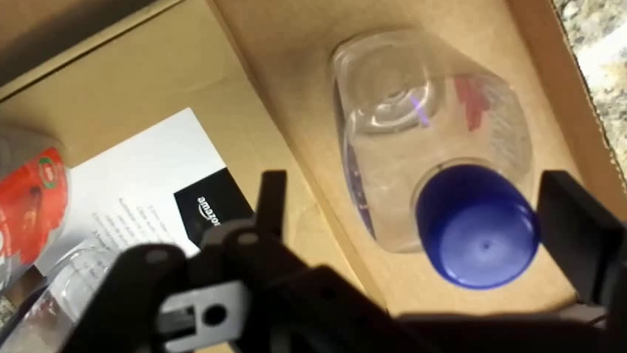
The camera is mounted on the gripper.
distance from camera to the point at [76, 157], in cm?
About 29.8 cm.
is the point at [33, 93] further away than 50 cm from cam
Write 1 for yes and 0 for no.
0
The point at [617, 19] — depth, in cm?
That's 29.8 cm.
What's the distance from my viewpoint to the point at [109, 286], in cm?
The camera is 10.3 cm from the point at [109, 286].
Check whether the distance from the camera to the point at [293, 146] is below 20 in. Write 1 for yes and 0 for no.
1
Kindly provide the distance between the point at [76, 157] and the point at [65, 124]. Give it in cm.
Around 1.9 cm, point to point.
